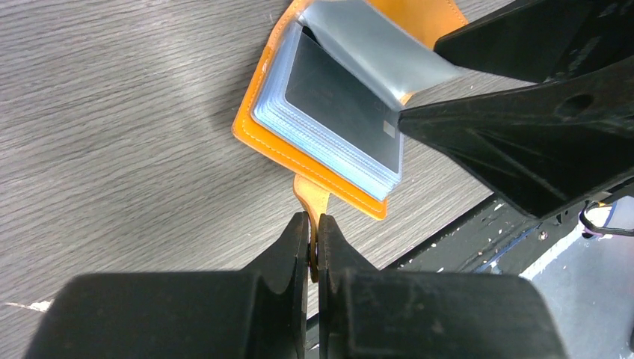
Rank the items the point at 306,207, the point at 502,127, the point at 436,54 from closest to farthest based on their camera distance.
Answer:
the point at 502,127
the point at 306,207
the point at 436,54

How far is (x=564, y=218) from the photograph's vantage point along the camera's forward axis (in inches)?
14.63

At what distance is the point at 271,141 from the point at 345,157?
4.0 cm

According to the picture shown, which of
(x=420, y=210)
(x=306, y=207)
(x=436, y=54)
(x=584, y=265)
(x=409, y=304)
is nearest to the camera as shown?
(x=409, y=304)

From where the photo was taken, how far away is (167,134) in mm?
165

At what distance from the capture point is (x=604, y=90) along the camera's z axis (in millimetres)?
95

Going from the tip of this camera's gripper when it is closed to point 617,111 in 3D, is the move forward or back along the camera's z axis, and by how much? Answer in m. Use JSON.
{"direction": "back", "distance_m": 0.059}

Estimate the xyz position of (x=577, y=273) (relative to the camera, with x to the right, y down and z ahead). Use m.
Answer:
(0.351, 0.125, 0.430)

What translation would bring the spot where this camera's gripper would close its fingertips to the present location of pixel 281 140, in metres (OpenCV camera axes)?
(-0.014, -0.038, 0.007)

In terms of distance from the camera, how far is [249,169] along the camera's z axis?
0.19m

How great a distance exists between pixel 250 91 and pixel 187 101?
1.46 inches

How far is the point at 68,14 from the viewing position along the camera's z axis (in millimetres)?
138

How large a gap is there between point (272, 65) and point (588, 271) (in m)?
0.53

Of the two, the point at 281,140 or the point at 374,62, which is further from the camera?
the point at 374,62

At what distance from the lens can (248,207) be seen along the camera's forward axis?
0.637ft

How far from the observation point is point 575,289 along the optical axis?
0.44m

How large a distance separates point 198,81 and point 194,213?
2.81 inches

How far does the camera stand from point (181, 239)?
0.588 feet

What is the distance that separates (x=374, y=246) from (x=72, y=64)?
213mm

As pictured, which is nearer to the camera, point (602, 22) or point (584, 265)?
point (602, 22)

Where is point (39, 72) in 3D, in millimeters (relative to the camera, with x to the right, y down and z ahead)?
(-119, -46, 137)

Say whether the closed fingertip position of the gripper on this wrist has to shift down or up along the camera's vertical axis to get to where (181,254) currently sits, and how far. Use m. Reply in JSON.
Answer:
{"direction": "down", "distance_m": 0.023}

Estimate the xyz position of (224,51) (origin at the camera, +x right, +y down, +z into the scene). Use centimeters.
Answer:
(-4.9, -6.8, 17.0)

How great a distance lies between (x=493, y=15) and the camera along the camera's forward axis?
160 millimetres

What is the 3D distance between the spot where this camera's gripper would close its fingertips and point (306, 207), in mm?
9

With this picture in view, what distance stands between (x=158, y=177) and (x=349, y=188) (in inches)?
3.95

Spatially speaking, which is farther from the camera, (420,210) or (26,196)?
(420,210)
